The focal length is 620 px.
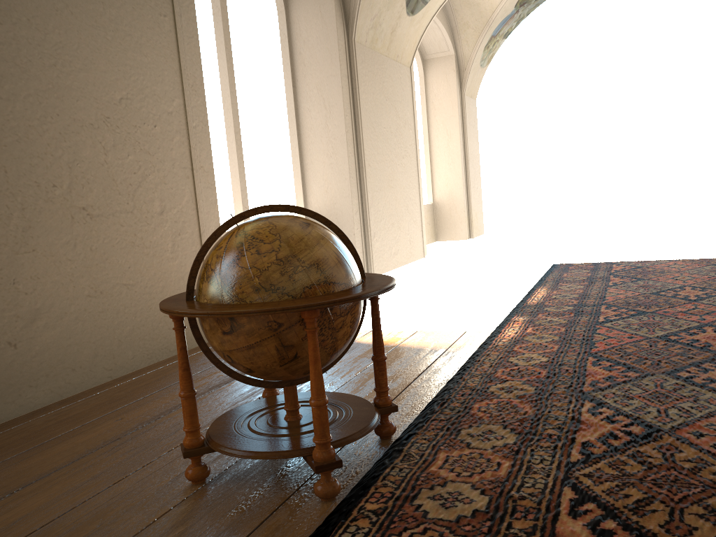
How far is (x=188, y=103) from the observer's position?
672 cm

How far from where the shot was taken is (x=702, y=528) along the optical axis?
2.45 metres

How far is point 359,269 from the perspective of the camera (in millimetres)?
3563

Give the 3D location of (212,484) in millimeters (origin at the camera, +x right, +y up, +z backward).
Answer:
(-775, -1081, -3295)

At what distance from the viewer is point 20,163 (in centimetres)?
485

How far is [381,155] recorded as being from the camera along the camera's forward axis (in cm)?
1186

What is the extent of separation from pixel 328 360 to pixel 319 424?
42 centimetres

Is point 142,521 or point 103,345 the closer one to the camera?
point 142,521

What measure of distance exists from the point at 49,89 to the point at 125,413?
273 cm

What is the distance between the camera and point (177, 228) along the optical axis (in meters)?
6.50

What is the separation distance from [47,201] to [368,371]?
2.98 metres

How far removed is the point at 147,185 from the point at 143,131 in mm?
525

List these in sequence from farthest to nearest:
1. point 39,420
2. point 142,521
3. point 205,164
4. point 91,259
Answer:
point 205,164 → point 91,259 → point 39,420 → point 142,521

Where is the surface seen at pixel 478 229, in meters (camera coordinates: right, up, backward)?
(3.72, 1.58, -19.12)

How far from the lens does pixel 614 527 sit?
2.50 meters

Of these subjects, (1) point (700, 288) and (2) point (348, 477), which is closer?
(2) point (348, 477)

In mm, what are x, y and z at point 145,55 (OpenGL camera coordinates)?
(-2102, 2232, -6140)

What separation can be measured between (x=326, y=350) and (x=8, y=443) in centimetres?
255

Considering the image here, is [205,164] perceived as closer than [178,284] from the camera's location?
No

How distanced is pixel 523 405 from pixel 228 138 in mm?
6706

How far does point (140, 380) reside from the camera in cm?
555

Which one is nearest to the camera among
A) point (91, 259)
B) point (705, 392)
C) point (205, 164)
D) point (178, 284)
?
point (705, 392)

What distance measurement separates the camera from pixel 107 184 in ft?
18.5
